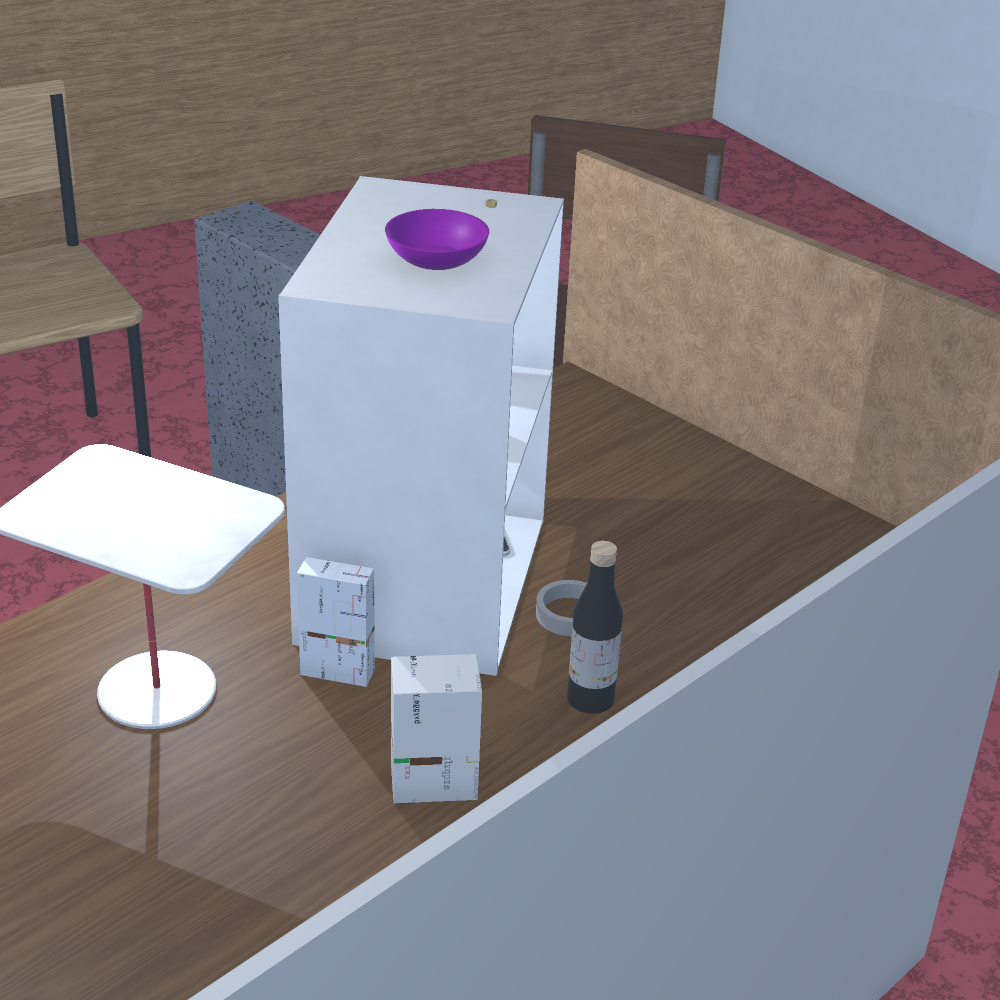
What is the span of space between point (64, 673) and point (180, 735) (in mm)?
196

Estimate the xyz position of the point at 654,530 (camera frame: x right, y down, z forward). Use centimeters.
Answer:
(22.4, 4.4, 240.8)

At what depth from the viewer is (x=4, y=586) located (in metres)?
3.517

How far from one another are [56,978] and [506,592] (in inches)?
32.10

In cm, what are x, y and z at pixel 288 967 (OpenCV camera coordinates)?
(-18.1, 40.1, 142.4)

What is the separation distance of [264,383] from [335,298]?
164.1 cm

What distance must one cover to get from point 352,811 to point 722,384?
100.8 centimetres

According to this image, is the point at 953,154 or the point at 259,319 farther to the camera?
the point at 953,154

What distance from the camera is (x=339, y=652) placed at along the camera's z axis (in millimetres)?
2070

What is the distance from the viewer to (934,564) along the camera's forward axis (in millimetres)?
2080

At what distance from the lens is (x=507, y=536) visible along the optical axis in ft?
7.778

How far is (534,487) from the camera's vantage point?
7.808 feet

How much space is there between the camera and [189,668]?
2.097 meters

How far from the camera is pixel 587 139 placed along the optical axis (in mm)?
3568

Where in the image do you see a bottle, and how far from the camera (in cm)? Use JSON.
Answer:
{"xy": [596, 636], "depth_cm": 199.9}

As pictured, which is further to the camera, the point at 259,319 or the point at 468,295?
the point at 259,319

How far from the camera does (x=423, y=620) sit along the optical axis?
209.4 cm

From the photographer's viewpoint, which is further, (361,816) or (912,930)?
(912,930)
